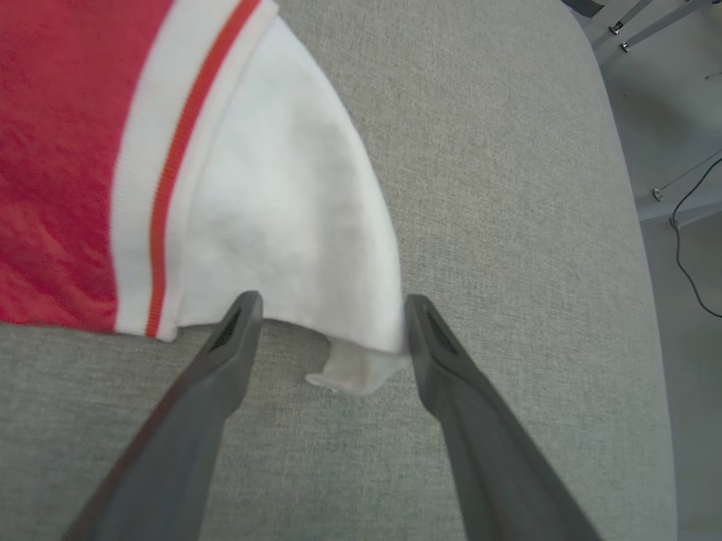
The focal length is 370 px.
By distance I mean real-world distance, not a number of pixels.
Between pixel (438, 381) and pixel (134, 416), what's the distance?
=> About 8.3 centimeters.
please estimate depth for pixel (134, 416)
=> About 9.6 centimeters.
What's the z-distance of pixel (438, 381) from the camera?
=> About 8.4 centimeters.
Which of pixel (614, 211) and pixel (442, 354) is the camera farther from?
=> Pixel (614, 211).
Pixel (674, 53) or pixel (450, 236): which one is nearer the camera?
=> Pixel (450, 236).
How far is pixel (450, 236) located from pixel (442, 354)?
=> About 8.7 centimeters.
Distance of pixel (15, 291) from the lens?
=> About 8.6 centimeters.
